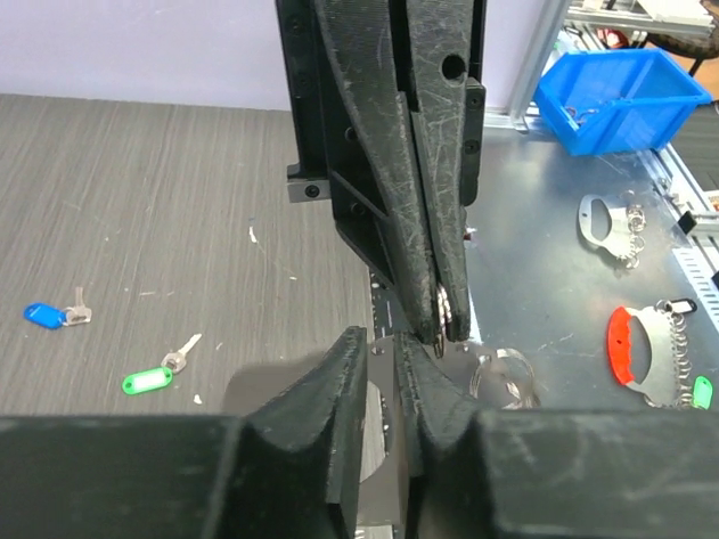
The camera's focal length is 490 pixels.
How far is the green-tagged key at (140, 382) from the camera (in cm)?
48.1
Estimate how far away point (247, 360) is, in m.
0.542
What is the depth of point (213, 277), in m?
0.603
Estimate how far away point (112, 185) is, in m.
0.673
